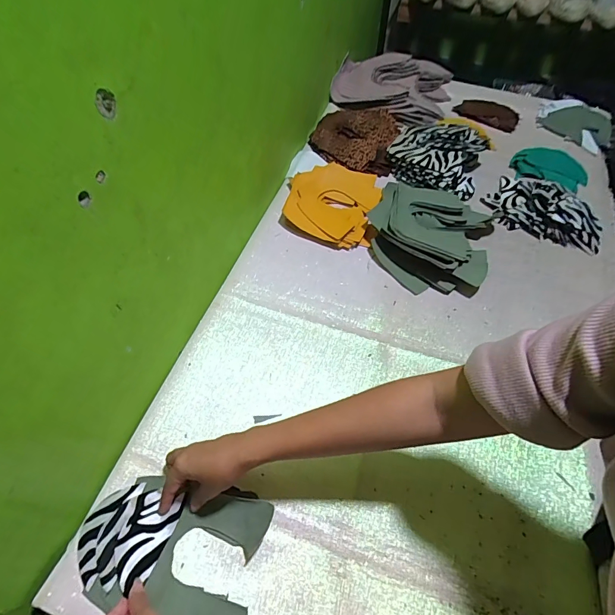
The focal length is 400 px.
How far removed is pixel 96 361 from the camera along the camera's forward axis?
1.330 feet

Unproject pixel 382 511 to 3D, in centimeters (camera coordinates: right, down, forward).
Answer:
(8.7, 23.8, 46.2)

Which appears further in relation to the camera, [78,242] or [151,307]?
[151,307]

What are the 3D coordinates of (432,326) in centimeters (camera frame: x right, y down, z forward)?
(18.8, 2.9, 59.8)

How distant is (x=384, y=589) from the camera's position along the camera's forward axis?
0.423 metres

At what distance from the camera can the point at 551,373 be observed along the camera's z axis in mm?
271

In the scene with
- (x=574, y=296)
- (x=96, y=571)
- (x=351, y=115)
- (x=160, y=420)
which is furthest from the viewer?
(x=351, y=115)

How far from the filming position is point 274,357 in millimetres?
569

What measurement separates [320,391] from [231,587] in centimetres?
24.0

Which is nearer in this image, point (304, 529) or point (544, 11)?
point (304, 529)

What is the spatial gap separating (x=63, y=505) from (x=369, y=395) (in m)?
0.344

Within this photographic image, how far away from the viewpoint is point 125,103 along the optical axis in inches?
13.51

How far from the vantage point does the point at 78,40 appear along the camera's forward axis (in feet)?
0.957

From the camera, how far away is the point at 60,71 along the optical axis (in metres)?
0.278

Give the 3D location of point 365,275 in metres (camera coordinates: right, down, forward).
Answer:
(0.095, -0.053, 0.645)

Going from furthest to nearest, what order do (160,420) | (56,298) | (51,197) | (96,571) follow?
(160,420) → (96,571) → (56,298) → (51,197)

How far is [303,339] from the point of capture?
0.582 m

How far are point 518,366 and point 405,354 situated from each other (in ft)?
0.932

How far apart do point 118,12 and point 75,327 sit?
10.49 inches

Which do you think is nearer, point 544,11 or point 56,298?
point 56,298

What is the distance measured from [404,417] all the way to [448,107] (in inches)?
31.30

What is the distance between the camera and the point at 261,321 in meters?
0.599

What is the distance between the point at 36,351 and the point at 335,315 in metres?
0.387
